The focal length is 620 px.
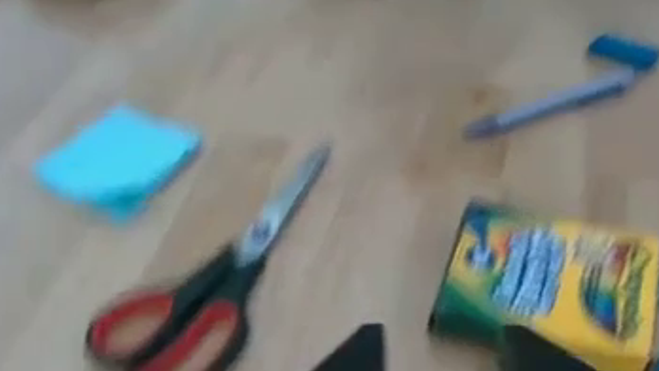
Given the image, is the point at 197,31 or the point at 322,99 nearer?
the point at 322,99

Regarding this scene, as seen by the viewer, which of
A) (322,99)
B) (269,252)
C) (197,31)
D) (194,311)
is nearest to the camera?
(194,311)

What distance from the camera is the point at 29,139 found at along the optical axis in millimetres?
440

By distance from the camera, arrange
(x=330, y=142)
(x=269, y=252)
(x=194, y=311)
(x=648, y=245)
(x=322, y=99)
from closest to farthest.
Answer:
(x=648, y=245) < (x=194, y=311) < (x=269, y=252) < (x=330, y=142) < (x=322, y=99)

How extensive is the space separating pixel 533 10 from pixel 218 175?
288 millimetres

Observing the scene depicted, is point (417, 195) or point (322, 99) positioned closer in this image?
point (417, 195)

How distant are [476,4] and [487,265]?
0.290 m

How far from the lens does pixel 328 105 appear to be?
0.434m

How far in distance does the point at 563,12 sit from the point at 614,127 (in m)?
0.142

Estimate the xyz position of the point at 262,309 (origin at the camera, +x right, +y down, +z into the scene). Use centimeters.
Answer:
(-3.4, 6.5, 31.9)

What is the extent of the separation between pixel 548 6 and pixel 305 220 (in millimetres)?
289

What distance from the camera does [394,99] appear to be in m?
0.432

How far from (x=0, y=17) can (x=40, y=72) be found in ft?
0.338

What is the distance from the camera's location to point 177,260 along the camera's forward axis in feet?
1.146

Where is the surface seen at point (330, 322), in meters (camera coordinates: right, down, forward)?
(0.001, 0.070, 0.309)

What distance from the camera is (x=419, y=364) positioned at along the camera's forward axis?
11.25 inches

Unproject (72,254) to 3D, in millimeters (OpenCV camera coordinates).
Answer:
(-144, 40, 360)

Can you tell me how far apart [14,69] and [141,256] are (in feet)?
0.784

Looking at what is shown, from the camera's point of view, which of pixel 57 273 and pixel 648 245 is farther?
pixel 57 273

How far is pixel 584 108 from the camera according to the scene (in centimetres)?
40.6

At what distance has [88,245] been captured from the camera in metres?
0.365

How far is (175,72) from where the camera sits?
1.572 ft

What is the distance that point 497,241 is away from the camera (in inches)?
11.85
